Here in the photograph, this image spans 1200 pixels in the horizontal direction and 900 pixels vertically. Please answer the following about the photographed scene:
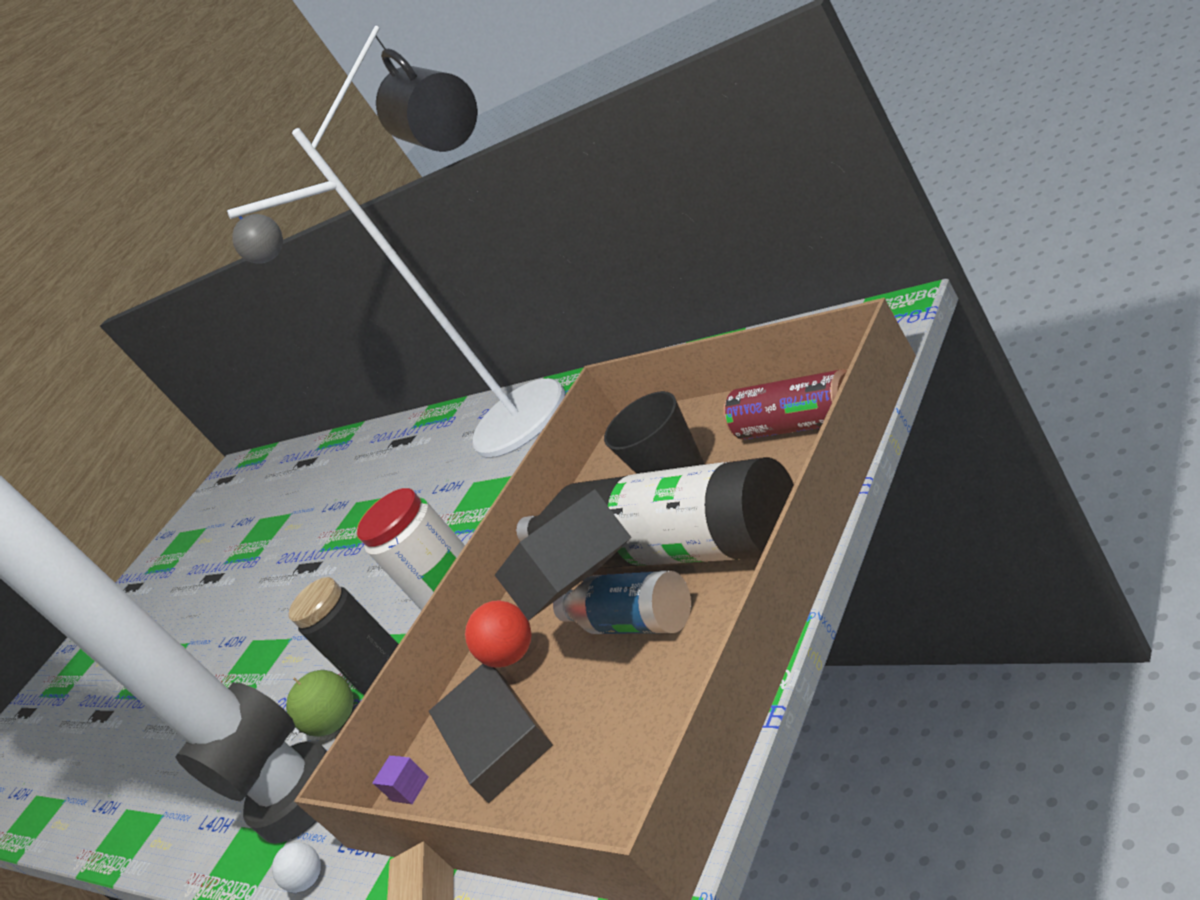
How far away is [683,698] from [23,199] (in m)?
3.36

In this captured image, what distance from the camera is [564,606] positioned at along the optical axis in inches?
42.92

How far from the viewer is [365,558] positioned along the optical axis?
1.50 m

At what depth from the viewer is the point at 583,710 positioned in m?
1.02

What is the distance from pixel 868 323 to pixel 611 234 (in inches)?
14.63

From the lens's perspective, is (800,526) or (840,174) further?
(840,174)

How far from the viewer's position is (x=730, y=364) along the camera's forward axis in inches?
49.80

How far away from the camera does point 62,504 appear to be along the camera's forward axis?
3.31 meters

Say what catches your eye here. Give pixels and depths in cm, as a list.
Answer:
- jar (342, 631): 119.0 cm

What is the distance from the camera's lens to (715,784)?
2.751 feet

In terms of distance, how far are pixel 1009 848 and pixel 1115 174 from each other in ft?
5.18

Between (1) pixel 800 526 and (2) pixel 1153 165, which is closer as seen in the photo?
(1) pixel 800 526

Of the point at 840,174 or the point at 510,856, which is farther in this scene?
the point at 840,174

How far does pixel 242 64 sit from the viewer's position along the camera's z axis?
480.5 centimetres

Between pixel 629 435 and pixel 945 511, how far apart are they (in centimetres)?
48.8

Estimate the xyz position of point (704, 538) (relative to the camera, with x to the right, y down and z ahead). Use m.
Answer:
(0.092, 0.078, 1.015)

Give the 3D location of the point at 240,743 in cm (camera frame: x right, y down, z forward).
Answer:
(-33.7, 27.5, 108.3)

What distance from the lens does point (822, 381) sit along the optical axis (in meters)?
1.10
